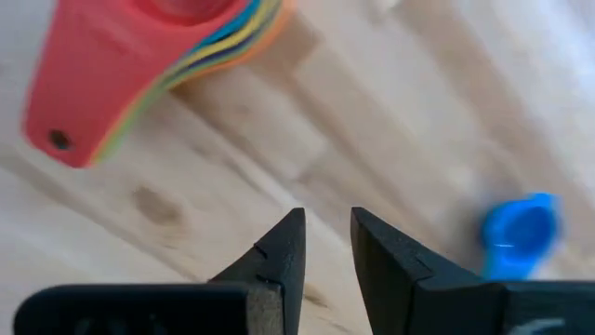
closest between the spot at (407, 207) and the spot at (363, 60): The spot at (363, 60).
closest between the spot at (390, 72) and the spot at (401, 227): The spot at (390, 72).
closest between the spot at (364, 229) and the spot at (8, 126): The spot at (364, 229).
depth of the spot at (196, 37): 0.115 meters.
